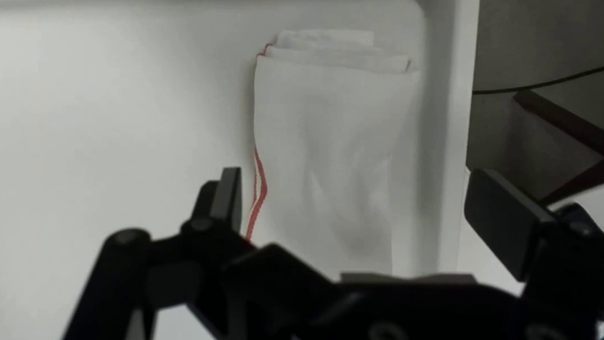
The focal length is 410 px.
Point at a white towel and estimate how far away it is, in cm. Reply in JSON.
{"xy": [330, 109], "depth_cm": 26.9}
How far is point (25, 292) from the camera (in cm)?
34.2
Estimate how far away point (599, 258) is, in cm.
10.7
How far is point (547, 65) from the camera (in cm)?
108.9
